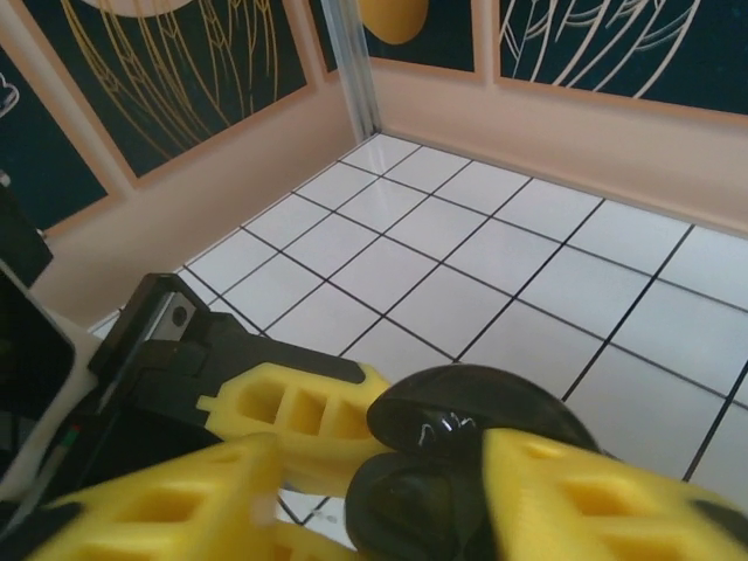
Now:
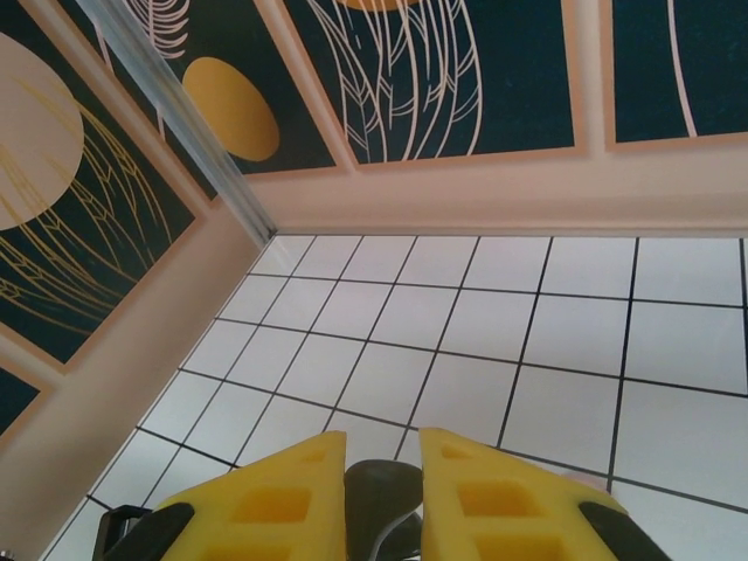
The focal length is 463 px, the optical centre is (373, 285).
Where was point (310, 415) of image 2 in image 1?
[356, 313]
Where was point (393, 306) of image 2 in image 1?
[481, 238]
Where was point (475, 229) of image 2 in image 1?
[601, 191]
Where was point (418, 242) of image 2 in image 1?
[531, 184]
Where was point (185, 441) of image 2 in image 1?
[224, 294]
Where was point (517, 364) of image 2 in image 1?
[603, 341]
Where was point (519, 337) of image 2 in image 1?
[615, 314]
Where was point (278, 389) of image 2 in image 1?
[332, 278]
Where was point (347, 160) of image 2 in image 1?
[489, 68]
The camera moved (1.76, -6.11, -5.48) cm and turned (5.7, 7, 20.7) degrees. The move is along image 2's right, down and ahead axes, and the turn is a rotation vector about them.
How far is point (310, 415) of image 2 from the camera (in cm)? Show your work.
In image 1: (356, 313)
Lens distortion: small
With the camera's turn undone = (356, 313) rotated by (-5.7, -7, -20.7) degrees = (319, 374)
Disparity in y = 374 - 415 = -41 px
Pixels from centre = 374 - 285 = 89 px
Depth = (focal length * move down - pixels from centre * move ahead) / disparity = (463 * (-6.11) - 89 * (-5.48)) / (-41) = (-2828.93 - (-487.72)) / (-41) = -2341.21 / (-41) = 57.1 cm
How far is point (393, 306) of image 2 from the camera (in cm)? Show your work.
In image 1: (481, 238)
Lens distortion: small
With the camera's turn undone = (481, 238) rotated by (-5.7, -7, -20.7) degrees = (409, 260)
Disparity in y = 260 - 306 = -46 px
Pixels from centre = 260 - 285 = -25 px
Depth = (focal length * move down - pixels from centre * move ahead) / disparity = (463 * (-6.11) - (-25) * (-5.48)) / (-46) = (-2828.93 - 137) / (-46) = -2965.93 / (-46) = 64.5 cm
